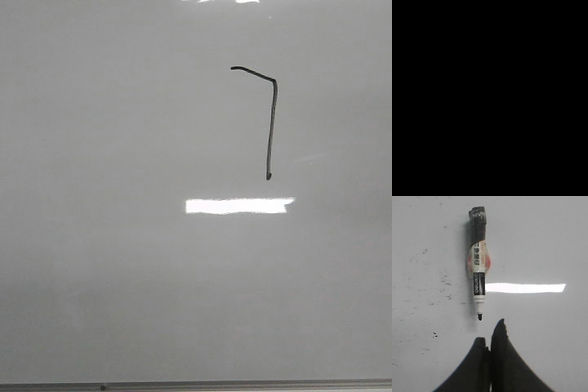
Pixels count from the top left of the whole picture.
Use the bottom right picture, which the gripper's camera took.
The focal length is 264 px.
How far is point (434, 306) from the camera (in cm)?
33.2
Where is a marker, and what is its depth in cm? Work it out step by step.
Location: (477, 259)
Edge pixels: (478, 207), (478, 319)
Apparent size = 319 - 207 = 112 px
Physical size ≈ 13.4 cm
Distance = focal length · physical size / apparent size = 264 · 13.4 / 112 = 31.6 cm
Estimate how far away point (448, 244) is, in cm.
33.7
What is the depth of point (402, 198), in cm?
33.3
